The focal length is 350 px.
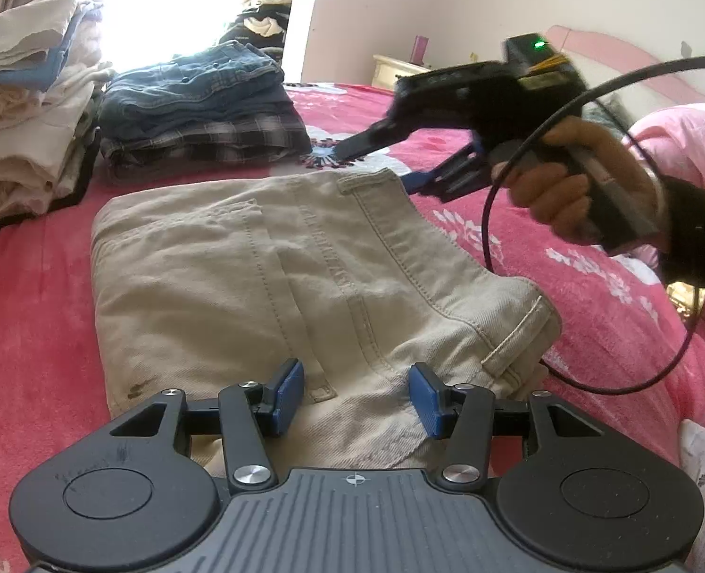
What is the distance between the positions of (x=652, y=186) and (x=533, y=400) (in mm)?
188

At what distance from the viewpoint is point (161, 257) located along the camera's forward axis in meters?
0.160

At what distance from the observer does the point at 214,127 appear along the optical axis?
32.8 centimetres

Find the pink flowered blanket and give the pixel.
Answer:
[35,309]

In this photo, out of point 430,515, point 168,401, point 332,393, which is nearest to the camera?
point 430,515

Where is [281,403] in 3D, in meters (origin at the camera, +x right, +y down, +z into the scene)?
(-0.024, 0.039, 0.111)

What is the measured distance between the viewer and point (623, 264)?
385 millimetres

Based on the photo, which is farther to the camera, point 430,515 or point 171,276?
point 171,276

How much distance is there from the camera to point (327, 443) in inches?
5.05

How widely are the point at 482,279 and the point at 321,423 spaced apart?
117 millimetres

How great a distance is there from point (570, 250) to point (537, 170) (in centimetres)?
22.5

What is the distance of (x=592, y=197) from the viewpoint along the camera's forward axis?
0.588ft

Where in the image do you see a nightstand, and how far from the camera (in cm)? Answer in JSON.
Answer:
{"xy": [398, 69], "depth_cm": 153.5}

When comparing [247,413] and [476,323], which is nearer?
[247,413]

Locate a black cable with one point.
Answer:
[485, 215]

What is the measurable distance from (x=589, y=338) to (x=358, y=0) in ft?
6.474

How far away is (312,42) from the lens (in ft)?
5.004

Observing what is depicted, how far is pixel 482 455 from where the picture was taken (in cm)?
6.7

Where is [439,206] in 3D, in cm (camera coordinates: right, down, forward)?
(9.5, -8.7, 36.9)

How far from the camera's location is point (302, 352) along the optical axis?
15.6cm
